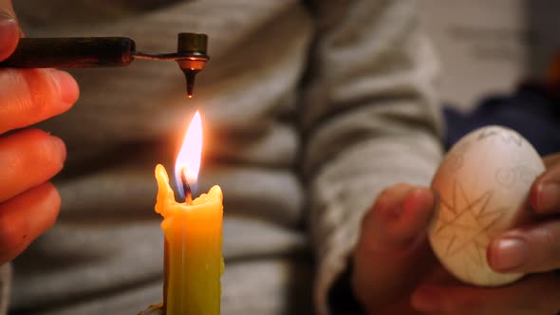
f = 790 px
* **the white egg at column 481, row 200 depth (from camera):** 29.5 cm.
* **more distant: the candle wick or the spot at column 133, row 130:** The spot at column 133, row 130.
* **distance from the white egg at column 481, row 200 to the candle wick at column 186, row 188:** 12.8 cm.
* **far object the spot at column 136, row 253 vs the spot at column 496, row 174:** The spot at column 136, row 253.
* **the spot at column 85, row 213 depth estimate:** 36.6 cm.
* **Distance (the spot at column 496, row 174, the spot at column 133, row 130):** 17.1 cm.
* **distance from the spot at column 85, row 213 to the spot at column 136, row 253:** 3.0 cm.
